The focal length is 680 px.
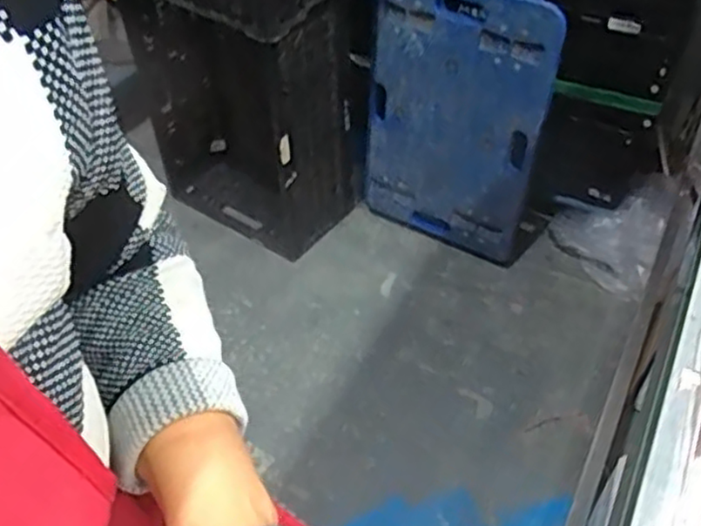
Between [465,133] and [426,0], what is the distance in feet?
0.858

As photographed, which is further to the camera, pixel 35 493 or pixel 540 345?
pixel 540 345

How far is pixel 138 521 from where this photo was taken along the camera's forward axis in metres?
0.369

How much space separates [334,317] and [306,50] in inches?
20.98

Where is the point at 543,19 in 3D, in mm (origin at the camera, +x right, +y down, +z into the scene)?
(320, -401, 1113)

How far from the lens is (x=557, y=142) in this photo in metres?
1.403

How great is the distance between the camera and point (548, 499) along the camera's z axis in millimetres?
1148

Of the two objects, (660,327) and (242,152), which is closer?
(660,327)

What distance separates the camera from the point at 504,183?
1362 mm

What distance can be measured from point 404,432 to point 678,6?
34.83 inches

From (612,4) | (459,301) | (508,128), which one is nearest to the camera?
(612,4)

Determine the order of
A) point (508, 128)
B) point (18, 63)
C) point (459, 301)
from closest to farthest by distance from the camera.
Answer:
point (18, 63) < point (508, 128) < point (459, 301)

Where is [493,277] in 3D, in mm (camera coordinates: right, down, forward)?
(325, 33, 1527)

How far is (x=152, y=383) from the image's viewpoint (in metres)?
0.338

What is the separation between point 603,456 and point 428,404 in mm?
329

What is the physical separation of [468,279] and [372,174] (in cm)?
32.5

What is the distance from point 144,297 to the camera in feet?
1.201

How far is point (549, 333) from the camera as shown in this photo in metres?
1.393

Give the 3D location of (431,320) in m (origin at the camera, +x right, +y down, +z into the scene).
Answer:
(0.173, 0.121, 1.438)

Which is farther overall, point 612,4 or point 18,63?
point 612,4

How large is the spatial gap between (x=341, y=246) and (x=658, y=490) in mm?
1279

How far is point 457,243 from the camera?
5.030 ft

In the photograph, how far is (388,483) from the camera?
121.1 cm
